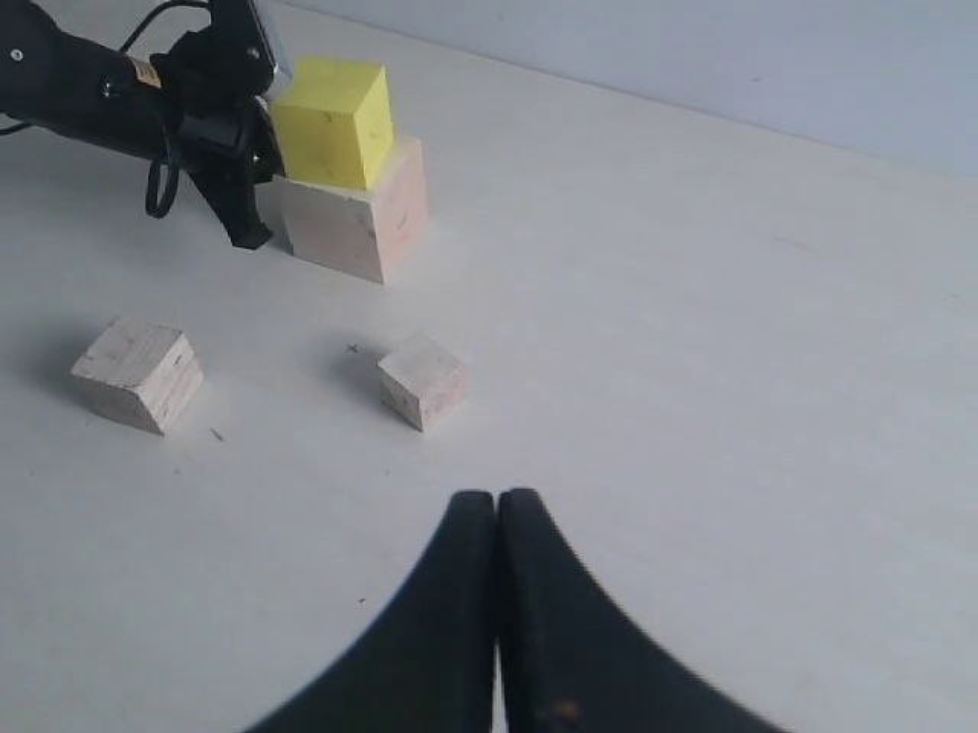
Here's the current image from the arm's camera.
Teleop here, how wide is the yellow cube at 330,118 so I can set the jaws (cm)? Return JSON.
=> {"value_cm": 8.7}
